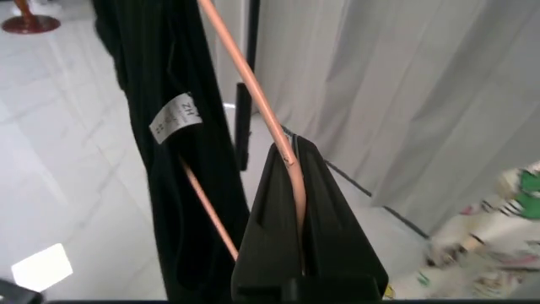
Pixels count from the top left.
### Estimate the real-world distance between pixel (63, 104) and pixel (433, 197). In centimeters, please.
~211.2 cm

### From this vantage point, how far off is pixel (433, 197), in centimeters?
I'd say 118.5 cm.

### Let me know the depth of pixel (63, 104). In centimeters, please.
It's about 167.6 cm away.

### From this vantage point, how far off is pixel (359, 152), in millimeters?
Looks like 1385 mm.

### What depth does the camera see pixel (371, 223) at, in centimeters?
129.8 cm.

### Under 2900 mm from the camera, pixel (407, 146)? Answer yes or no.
Yes

